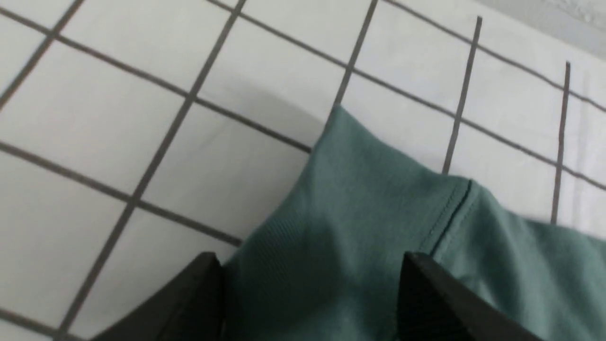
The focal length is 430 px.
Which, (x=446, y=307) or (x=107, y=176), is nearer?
(x=446, y=307)

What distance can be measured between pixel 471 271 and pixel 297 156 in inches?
2.85

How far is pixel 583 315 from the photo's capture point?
152 mm

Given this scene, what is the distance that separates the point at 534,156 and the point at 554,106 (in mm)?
31

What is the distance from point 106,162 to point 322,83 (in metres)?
0.083

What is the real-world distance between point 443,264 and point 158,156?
0.101 m

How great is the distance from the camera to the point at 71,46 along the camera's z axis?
0.482ft

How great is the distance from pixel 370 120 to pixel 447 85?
0.135ft

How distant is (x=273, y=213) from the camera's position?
140 millimetres

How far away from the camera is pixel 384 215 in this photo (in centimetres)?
14.5

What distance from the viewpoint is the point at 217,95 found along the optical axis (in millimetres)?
153

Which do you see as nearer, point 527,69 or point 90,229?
point 90,229

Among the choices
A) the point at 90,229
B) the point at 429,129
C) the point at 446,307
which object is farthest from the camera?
the point at 429,129

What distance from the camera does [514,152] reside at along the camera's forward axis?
17.9 cm

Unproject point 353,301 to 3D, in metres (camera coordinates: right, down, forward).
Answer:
(0.015, 0.039, 0.131)

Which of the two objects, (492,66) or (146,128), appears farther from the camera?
(492,66)

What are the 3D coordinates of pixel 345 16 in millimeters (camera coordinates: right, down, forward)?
(17, -67, 181)

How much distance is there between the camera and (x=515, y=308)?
5.64 inches

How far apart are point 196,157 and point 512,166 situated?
126 millimetres

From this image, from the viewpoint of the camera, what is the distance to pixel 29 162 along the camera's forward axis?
12.8 centimetres

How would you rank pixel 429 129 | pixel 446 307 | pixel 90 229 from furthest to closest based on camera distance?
1. pixel 429 129
2. pixel 90 229
3. pixel 446 307

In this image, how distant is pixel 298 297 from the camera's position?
0.129 m

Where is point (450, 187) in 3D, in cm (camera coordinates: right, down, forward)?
(5.2, 0.4, 15.4)
